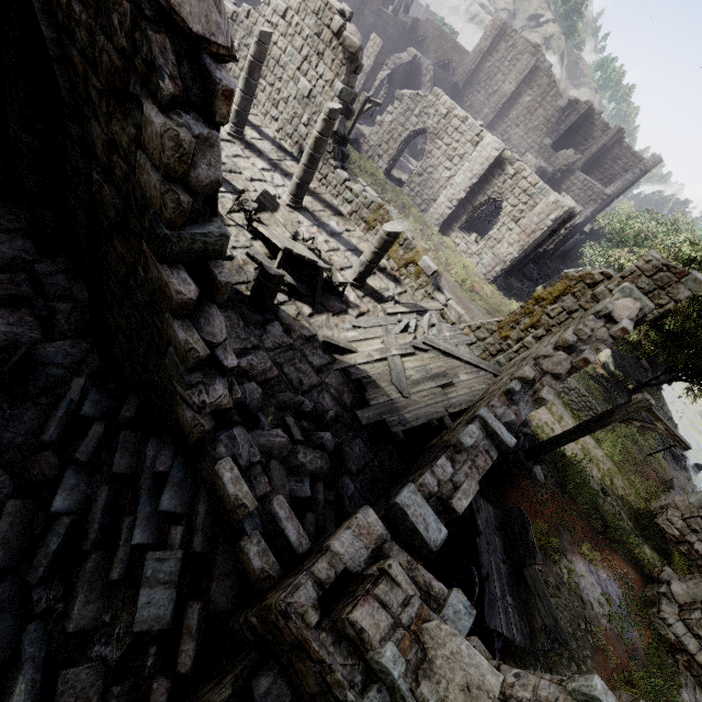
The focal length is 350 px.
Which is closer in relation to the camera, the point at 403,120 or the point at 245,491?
the point at 245,491

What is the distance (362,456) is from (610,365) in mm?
26973

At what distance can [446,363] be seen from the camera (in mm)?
9781

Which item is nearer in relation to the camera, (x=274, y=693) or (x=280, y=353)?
(x=274, y=693)

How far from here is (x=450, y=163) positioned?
22.2 m

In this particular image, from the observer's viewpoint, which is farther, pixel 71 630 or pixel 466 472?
pixel 466 472

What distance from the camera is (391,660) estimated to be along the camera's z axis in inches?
103

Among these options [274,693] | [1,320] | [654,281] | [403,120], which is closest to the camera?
[274,693]

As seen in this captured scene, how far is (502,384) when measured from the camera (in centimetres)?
832

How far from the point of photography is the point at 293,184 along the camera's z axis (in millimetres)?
11484

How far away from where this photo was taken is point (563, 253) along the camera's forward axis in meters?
50.3

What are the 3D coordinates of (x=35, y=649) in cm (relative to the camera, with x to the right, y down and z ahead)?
(-309, 293, 344)

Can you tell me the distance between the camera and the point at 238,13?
1420 cm

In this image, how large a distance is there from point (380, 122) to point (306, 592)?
2760 cm

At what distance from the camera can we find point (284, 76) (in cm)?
1369

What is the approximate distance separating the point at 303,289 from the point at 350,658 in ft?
25.6

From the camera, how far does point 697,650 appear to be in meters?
10.6

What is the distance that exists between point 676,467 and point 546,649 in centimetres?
2302

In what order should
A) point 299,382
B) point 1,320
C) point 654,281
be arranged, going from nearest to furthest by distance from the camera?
point 1,320 → point 299,382 → point 654,281

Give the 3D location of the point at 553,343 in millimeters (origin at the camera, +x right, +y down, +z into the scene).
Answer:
(4793, -169, 8312)

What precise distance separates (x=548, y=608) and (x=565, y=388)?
13051 mm

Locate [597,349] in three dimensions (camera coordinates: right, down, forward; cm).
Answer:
(546, -4, 778)

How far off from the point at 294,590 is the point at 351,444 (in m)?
4.30
